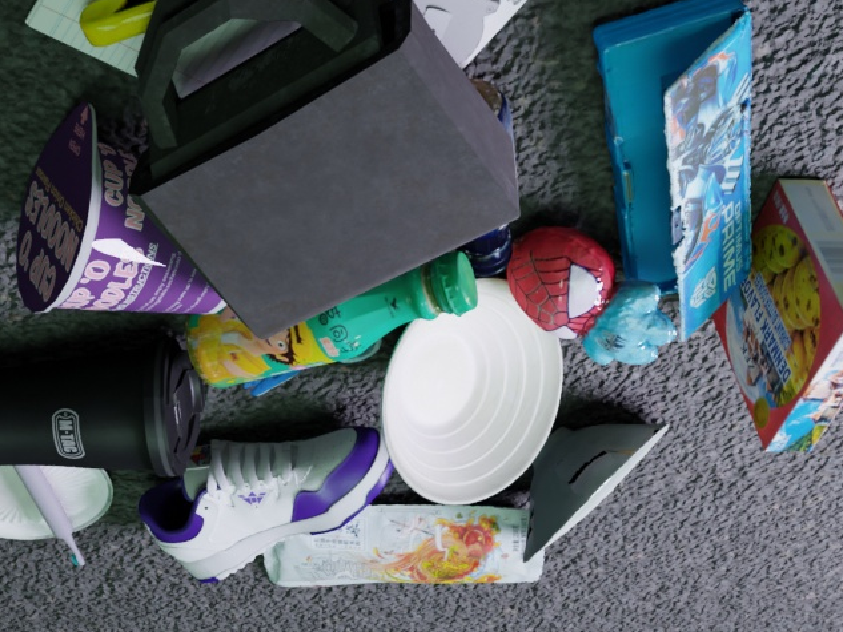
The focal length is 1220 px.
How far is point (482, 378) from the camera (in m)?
0.918
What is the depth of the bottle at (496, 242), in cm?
81.8
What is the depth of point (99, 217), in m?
0.740
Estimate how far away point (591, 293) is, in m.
0.853
